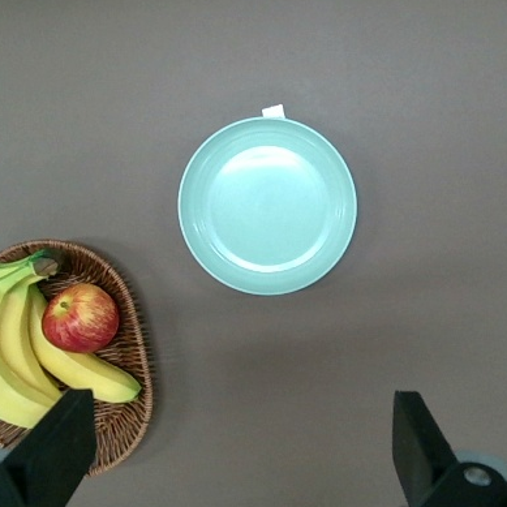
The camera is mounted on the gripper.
[request] How far away is the pale mint-green plate at <266, 194> from the hand's fingertips? Roughly is fine. Tell me briefly.
[reply] About 42 centimeters straight-line.
[request] gap between jaw tips and the apple at <81, 318>? Roughly is fine. Tell me briefly.
[reply] Something like 42 centimeters.
